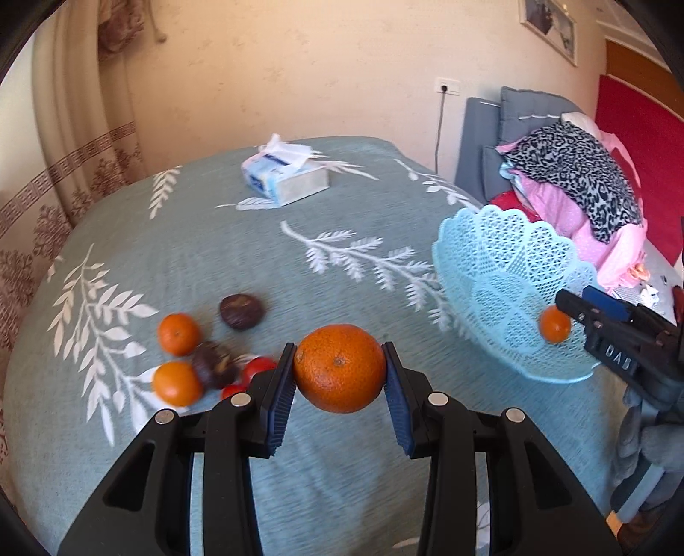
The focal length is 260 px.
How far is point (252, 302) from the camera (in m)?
0.225
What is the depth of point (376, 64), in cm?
89.6
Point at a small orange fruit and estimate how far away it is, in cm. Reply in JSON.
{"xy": [340, 367], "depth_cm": 9.5}
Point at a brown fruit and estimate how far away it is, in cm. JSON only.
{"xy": [243, 311], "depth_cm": 21.6}
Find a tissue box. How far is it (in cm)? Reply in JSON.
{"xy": [269, 174], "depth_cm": 34.9}
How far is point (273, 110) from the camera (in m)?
0.918
